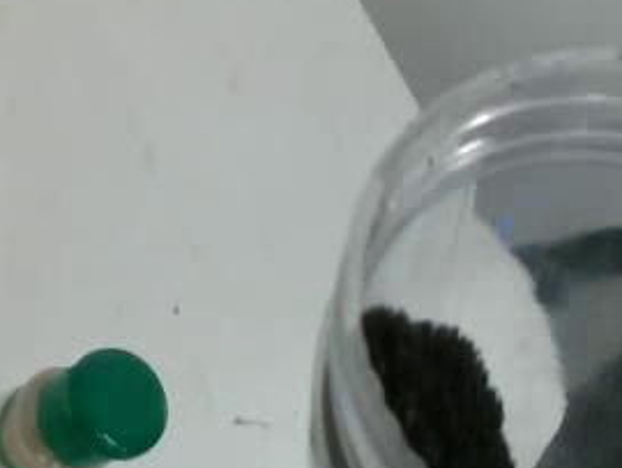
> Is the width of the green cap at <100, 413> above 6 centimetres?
no
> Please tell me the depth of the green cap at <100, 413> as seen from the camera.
43 centimetres
